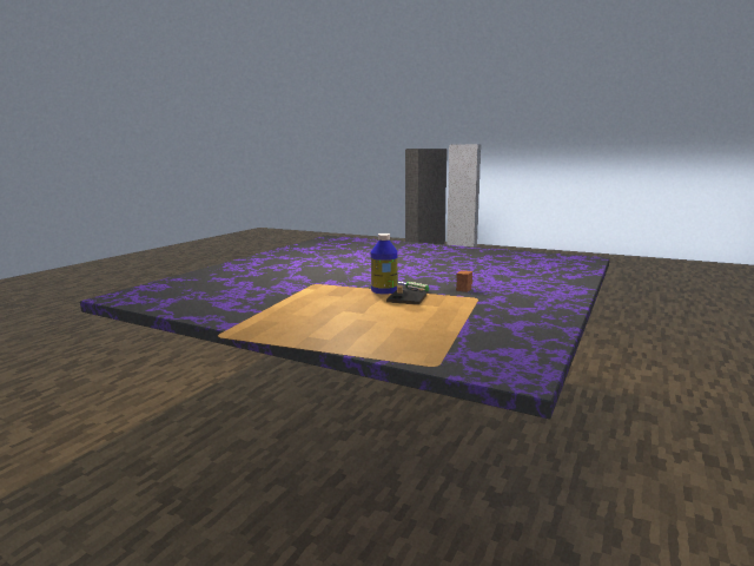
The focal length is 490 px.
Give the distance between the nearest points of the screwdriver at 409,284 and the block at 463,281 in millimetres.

69

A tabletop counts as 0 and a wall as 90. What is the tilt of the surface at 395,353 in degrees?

0

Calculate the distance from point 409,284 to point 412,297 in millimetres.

107

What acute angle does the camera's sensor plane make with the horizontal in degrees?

75

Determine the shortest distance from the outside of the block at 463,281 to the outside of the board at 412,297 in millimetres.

88

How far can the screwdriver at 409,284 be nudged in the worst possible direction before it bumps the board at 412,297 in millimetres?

22

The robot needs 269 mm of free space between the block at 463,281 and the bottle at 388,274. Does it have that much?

no

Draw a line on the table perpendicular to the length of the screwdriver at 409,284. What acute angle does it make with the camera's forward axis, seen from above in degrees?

42

